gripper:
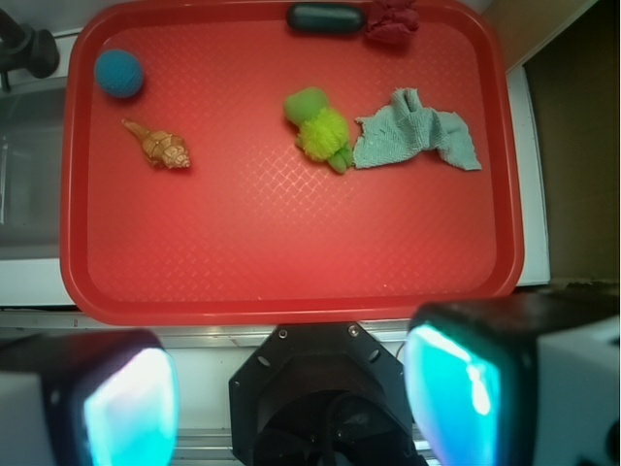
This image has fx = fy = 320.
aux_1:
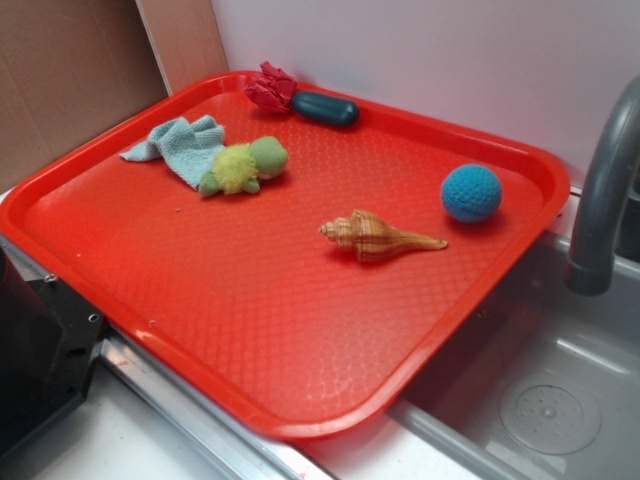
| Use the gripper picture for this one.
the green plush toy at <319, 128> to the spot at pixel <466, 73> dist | 0.16 m |
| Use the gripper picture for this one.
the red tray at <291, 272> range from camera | 0.28 m |
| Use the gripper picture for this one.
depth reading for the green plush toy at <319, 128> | 0.27 m |
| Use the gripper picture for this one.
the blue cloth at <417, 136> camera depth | 0.27 m |
